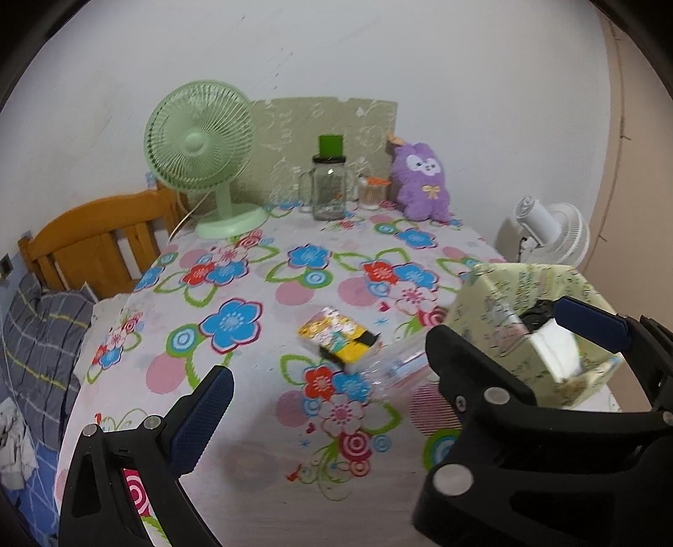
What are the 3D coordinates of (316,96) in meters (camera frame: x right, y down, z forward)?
(-0.055, -0.478, 0.492)

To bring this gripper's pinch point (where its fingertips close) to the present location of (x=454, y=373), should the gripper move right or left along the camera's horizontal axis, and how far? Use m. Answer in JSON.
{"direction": "right", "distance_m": 0.036}

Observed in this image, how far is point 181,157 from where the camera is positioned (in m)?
0.339

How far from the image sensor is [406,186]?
55.9cm

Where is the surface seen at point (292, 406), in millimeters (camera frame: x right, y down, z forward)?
(-44, 104, 223)

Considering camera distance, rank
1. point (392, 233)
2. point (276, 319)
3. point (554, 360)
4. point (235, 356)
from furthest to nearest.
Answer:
point (392, 233), point (276, 319), point (235, 356), point (554, 360)

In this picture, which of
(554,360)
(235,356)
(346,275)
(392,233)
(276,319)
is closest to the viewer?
(554,360)

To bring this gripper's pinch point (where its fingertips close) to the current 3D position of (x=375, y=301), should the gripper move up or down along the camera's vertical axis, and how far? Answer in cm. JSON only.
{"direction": "up", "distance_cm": 2.5}

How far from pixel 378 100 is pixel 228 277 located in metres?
0.553

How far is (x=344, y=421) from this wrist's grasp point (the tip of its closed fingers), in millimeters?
113

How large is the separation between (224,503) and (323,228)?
49.3 cm

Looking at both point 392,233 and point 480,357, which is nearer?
point 480,357

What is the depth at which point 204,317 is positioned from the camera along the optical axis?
310 millimetres

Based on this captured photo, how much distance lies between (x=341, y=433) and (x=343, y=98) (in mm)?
672

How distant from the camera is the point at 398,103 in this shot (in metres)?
0.520

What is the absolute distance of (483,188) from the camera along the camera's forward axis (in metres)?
0.691

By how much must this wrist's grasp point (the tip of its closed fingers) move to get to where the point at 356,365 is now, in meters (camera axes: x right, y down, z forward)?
(0.016, 0.032, 0.109)

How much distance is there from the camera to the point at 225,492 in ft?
0.490

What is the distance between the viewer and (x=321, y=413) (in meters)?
0.218

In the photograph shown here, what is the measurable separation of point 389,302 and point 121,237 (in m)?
0.813

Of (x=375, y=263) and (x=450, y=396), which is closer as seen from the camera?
(x=450, y=396)

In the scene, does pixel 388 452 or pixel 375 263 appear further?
pixel 375 263

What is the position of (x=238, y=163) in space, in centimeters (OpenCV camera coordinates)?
(-18.3, -23.6, 40.1)

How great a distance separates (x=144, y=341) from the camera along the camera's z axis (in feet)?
0.879

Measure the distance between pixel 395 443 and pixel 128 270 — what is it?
0.915 m

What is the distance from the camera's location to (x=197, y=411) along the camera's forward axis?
0.250ft

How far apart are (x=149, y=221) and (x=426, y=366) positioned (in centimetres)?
78.2
